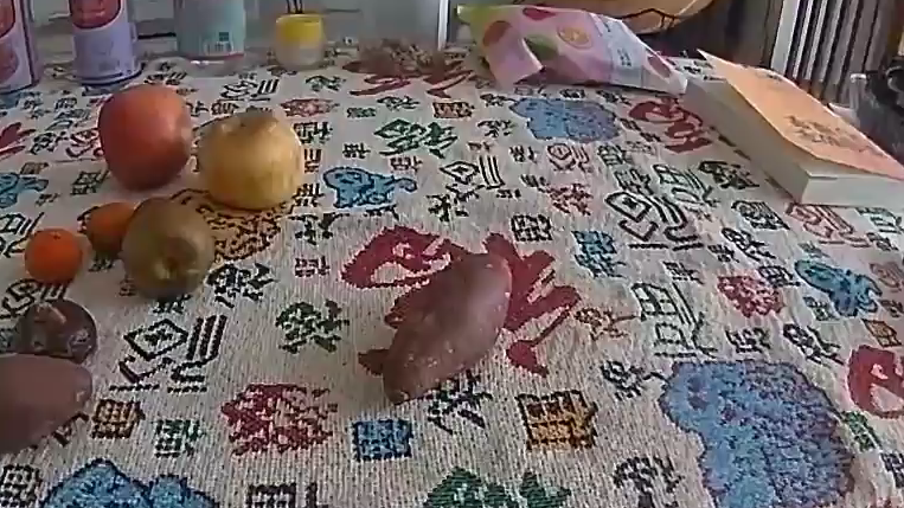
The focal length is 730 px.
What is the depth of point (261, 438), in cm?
29.3
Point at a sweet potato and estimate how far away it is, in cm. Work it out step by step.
Location: (450, 320)
Edge pixels: (416, 289), (471, 366)
Size in the image = sqrt((471 - 416)**2 + (366 - 289)**2) = 95 px
True size ~ 4.2 cm
Depth = focal length * true size / size in the image = 730 * 4.2 / 95 = 32.3 cm
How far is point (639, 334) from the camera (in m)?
0.35
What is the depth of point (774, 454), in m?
0.29
